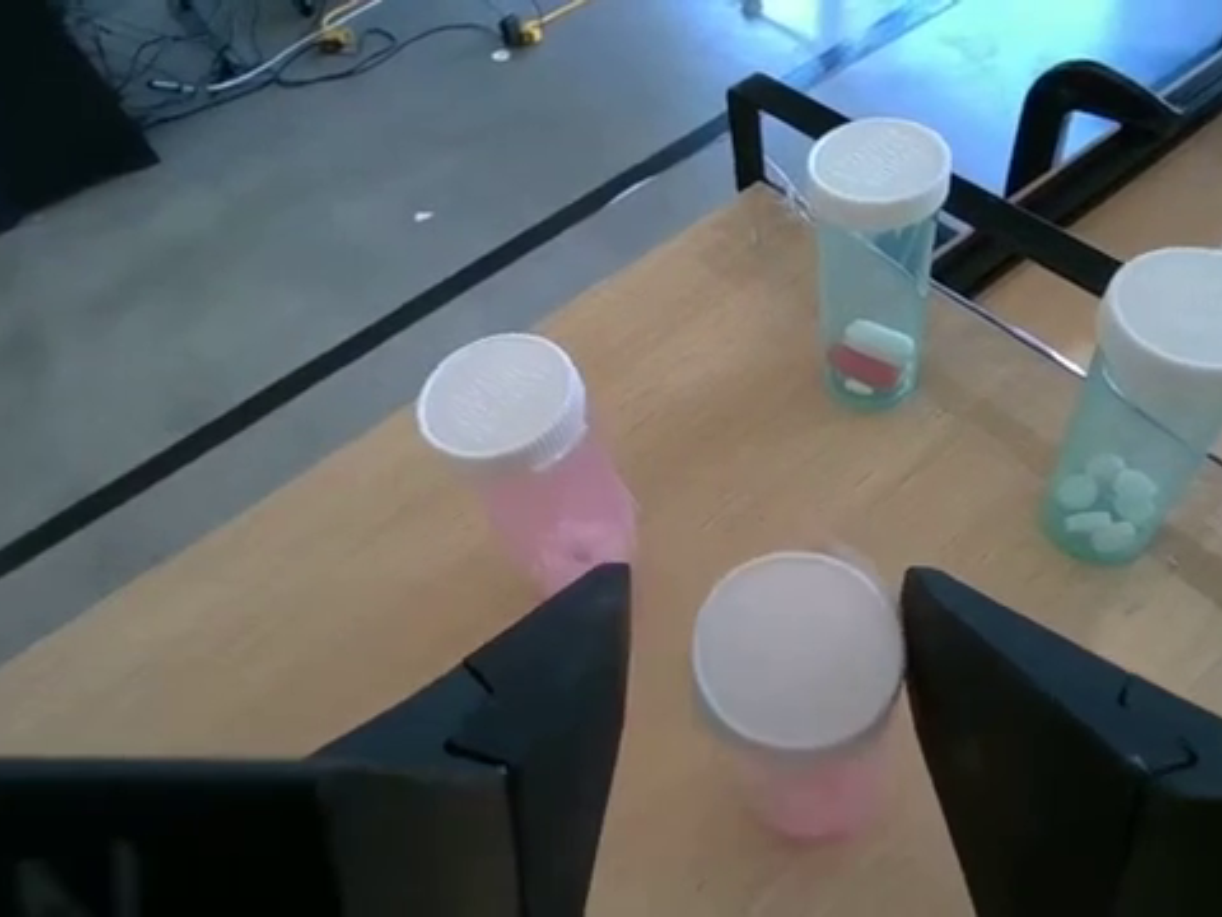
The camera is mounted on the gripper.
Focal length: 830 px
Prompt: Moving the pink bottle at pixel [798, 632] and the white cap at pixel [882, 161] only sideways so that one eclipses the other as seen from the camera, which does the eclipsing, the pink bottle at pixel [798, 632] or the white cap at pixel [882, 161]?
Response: the pink bottle

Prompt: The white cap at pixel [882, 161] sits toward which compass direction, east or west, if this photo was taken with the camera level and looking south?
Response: west

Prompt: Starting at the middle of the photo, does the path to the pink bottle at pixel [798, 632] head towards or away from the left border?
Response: away from

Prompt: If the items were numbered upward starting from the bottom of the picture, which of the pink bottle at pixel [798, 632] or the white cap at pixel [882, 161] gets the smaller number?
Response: the pink bottle

